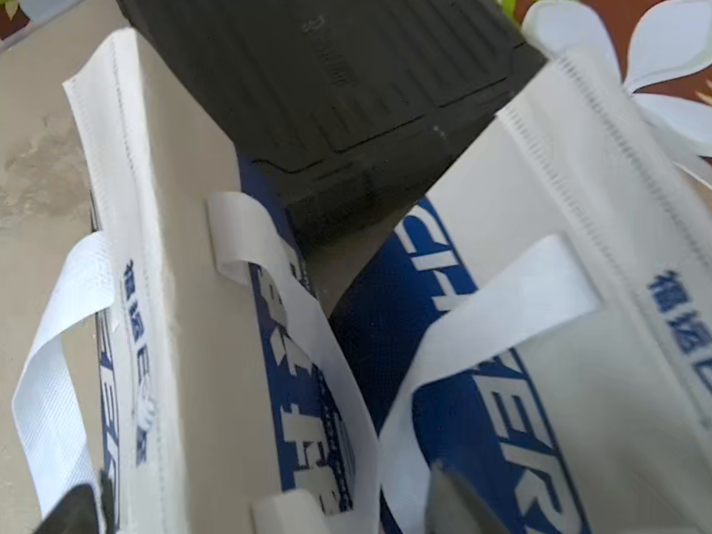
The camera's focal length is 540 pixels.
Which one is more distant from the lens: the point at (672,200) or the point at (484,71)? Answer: point at (484,71)
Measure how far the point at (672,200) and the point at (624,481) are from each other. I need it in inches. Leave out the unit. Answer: 3.3
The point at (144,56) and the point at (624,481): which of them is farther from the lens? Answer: point at (624,481)
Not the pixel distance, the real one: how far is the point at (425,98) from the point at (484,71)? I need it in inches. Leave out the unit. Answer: 2.1
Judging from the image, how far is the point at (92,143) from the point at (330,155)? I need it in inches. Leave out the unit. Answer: 9.0
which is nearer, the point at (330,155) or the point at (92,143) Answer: point at (92,143)
